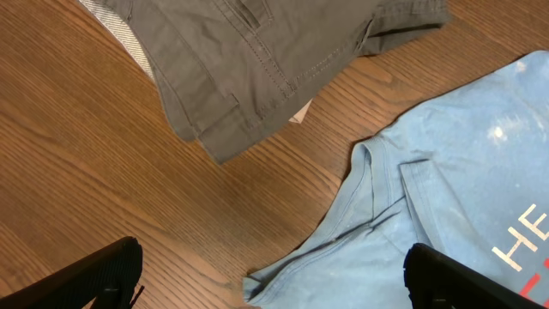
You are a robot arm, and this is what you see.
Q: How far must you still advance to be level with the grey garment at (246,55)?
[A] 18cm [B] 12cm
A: A
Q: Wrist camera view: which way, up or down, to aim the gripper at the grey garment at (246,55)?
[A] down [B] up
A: B
